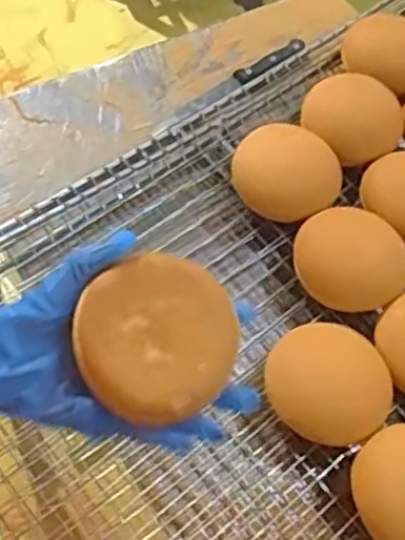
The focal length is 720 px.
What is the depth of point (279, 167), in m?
0.649
